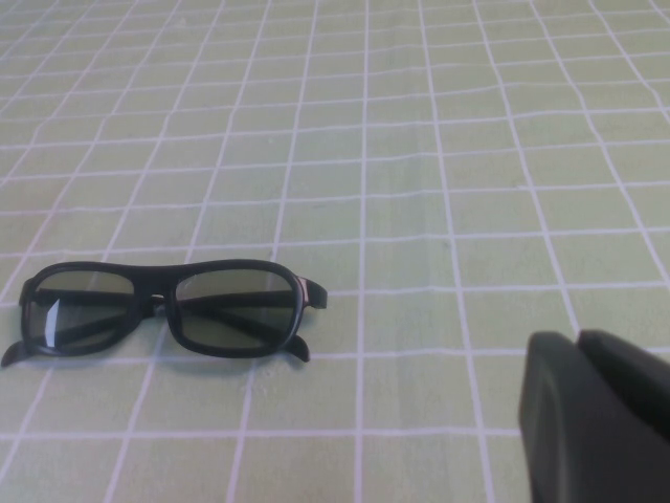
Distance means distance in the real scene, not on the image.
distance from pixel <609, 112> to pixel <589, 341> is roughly sixteen inches
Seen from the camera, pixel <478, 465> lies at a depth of ten inches.
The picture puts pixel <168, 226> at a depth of sixteen inches.
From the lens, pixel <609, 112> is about nineteen inches away.
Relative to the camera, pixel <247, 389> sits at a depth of twelve inches.
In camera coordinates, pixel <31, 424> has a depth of eleven inches.
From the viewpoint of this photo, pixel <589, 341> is four inches away.
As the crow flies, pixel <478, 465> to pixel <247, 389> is four inches.
